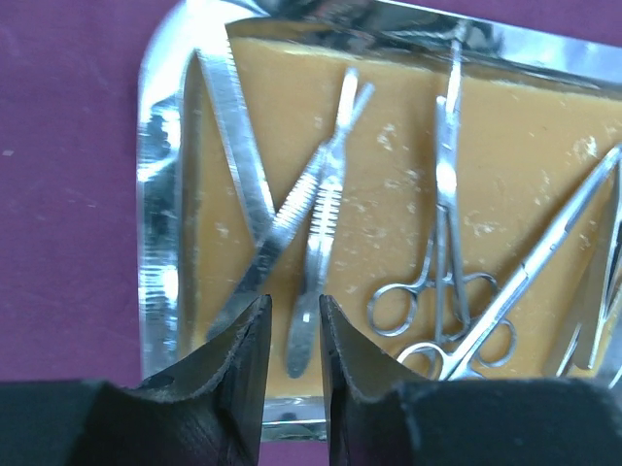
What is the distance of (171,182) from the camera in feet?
0.449

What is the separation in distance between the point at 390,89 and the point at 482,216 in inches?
2.87

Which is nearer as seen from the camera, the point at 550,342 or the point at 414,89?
the point at 414,89

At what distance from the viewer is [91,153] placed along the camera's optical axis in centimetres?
13.9

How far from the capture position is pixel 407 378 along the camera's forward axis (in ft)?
0.243

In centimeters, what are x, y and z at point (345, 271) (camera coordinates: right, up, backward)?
(1.3, -1.6, -17.0)

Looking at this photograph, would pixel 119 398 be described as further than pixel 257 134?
No

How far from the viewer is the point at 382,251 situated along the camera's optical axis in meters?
0.170

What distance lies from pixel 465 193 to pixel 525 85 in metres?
0.052

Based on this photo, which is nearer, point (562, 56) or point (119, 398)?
point (119, 398)

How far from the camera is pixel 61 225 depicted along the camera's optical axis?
0.144 meters

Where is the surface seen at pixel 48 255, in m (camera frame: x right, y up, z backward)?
(-0.105, -0.008, -0.147)

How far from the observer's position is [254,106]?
0.143 metres

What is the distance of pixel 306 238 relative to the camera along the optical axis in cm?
16.1

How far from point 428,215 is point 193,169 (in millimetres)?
101

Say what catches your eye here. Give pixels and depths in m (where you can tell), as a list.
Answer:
- ring-handled instruments (445, 194)
- flat tweezers (233, 136): 0.139 m
- steel tray (158, 243): 0.142 m

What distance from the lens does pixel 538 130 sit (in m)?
0.168
